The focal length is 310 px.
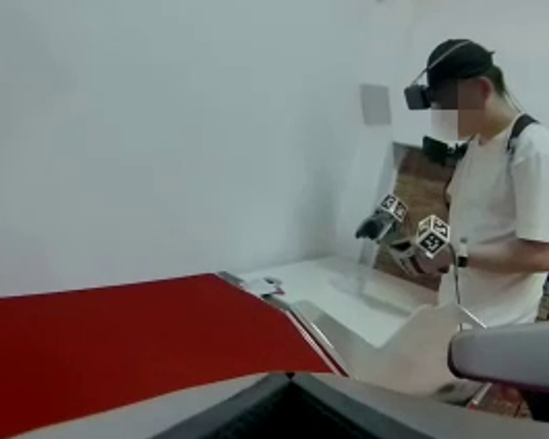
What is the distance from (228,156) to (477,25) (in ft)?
5.326

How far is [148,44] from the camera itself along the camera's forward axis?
0.643 meters

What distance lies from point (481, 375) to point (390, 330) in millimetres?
847

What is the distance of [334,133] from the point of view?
141.3cm

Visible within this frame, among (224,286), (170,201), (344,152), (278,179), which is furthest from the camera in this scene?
(344,152)

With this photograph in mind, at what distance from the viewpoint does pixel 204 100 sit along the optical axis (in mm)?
813

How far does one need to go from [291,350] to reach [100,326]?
0.405 meters

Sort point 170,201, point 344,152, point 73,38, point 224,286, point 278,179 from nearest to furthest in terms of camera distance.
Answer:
point 73,38 → point 170,201 → point 224,286 → point 278,179 → point 344,152

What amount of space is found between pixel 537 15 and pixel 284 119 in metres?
1.582

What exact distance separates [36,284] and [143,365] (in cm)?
31.8

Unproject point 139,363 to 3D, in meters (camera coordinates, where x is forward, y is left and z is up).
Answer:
(0.499, 0.238, -0.251)

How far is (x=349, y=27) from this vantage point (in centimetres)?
127.9

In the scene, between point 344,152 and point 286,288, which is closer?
point 286,288

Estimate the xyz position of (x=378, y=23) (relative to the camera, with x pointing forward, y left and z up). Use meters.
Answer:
(1.502, -0.557, 1.080)

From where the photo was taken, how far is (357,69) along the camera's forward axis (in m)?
1.432

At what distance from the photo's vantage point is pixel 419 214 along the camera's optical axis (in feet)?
5.599

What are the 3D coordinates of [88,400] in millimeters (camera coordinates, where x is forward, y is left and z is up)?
(382, 273, -262)

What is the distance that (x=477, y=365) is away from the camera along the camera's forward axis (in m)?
0.127

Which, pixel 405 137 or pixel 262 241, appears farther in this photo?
pixel 405 137

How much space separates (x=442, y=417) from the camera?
65 millimetres

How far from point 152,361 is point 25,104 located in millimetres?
530

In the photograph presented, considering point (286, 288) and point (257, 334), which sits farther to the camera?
point (286, 288)

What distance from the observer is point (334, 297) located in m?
1.060
